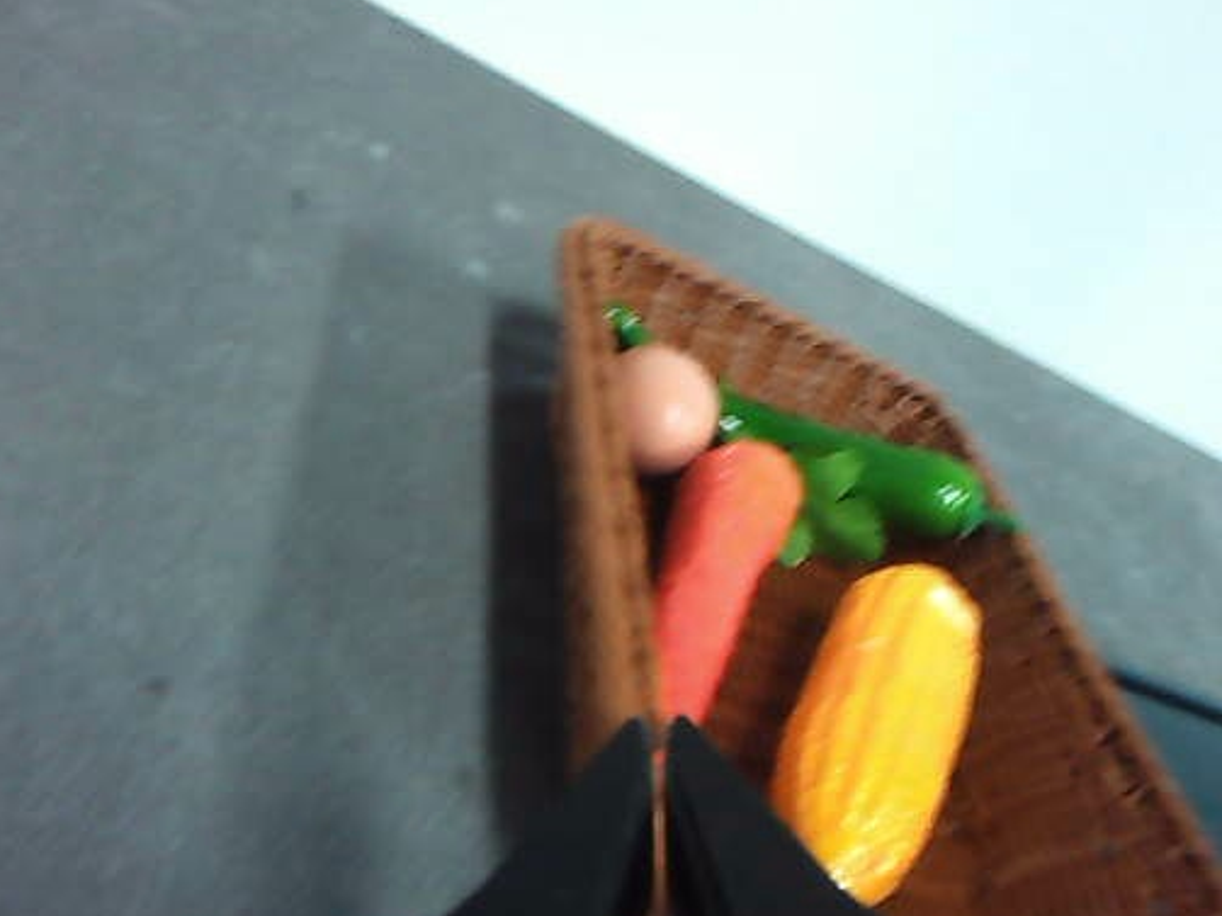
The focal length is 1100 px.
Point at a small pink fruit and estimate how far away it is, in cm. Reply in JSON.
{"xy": [664, 406], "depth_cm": 37.0}
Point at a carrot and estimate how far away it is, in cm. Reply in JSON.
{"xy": [713, 564], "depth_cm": 32.0}
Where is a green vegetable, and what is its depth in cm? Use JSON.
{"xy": [887, 482], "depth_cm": 41.5}
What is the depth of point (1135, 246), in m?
0.863
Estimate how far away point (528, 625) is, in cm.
32.6
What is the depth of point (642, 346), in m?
0.393
